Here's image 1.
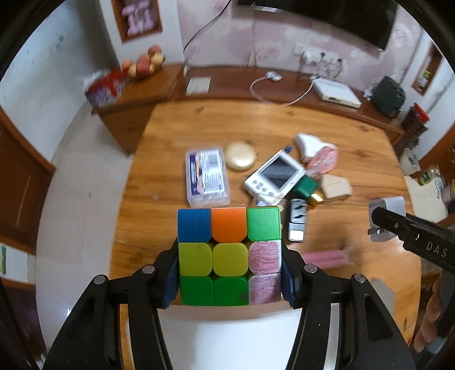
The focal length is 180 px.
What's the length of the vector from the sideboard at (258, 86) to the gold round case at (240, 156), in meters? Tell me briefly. ~0.803 metres
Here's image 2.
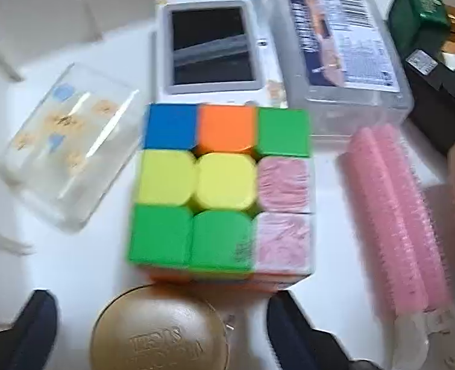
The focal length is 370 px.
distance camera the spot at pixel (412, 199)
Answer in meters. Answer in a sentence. The spot at pixel (412, 199) sits about 0.143 metres away.
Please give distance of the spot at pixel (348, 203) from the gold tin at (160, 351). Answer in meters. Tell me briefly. Best guess: 0.104 metres.
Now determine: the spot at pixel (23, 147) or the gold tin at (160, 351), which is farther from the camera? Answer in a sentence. The spot at pixel (23, 147) is the more distant one.
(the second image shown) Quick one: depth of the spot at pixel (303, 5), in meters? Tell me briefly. 0.167 metres.
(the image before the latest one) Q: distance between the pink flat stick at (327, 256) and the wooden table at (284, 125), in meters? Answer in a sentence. I'd say 0.264 metres.
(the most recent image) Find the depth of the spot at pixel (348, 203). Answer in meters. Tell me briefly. Roughly 0.166 metres.
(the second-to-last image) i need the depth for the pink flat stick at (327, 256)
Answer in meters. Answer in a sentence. The camera is 0.204 metres from the pink flat stick at (327, 256).
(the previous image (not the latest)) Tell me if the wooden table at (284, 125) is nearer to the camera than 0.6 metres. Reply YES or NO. YES
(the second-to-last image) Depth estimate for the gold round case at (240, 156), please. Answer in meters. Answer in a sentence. That's 0.279 metres.
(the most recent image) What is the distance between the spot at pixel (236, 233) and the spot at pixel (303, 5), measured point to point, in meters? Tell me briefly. Roughly 0.125 metres in a straight line.
